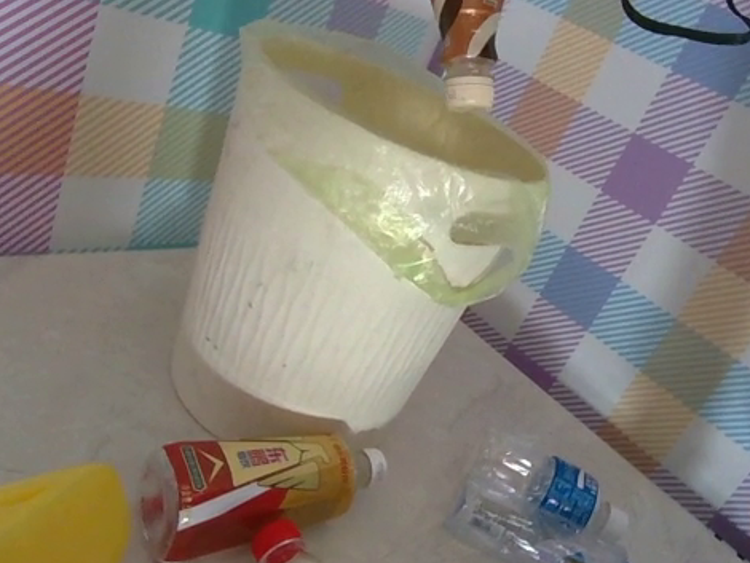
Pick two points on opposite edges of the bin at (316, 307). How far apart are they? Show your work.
Physical size ≈ 23.9 cm
Edges: (205, 219), (508, 283)
Size in the image = √((508 − 205)² + (283 − 219)²) = 310 px
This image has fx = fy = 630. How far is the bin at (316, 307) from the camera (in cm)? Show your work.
Depth = focal length × physical size / size in the image = 630 × 23.9 / 310 = 48.6 cm
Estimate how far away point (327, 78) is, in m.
0.595
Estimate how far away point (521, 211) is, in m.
0.456
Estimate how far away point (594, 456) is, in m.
0.746
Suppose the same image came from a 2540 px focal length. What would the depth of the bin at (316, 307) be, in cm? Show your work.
Depth = focal length × physical size / size in the image = 2540 × 23.9 / 310 = 195.8 cm
